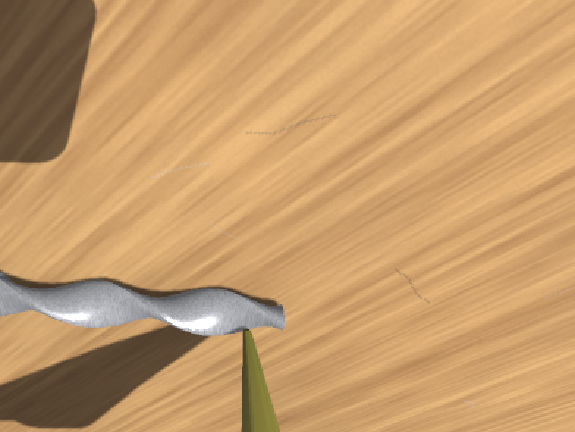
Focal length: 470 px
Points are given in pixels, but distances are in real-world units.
- Please give distance of the spot at [46, 269] from the spot at [317, 243]. No need to be exact.
- 7 centimeters.
- Estimate depth: the spot at [112, 115]. No need to be exact.
- 9 centimeters.
- Say the depth of the spot at [250, 209]. No need to be exact.
- 11 centimeters.
- Find which of the spot at [198, 24] and the spot at [536, 290] lies farther from the camera.
- The spot at [536, 290].
